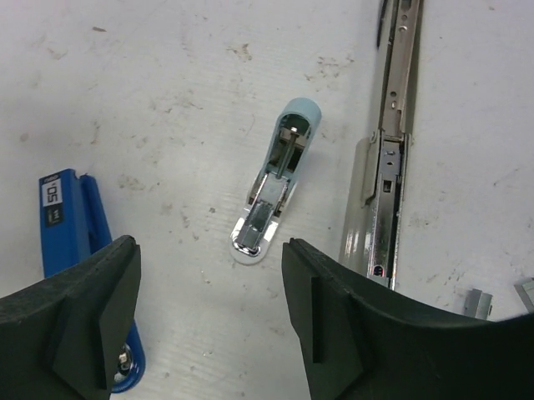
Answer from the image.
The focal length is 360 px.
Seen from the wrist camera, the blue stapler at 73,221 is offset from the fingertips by 9 cm left.
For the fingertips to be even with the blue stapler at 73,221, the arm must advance 5 cm.
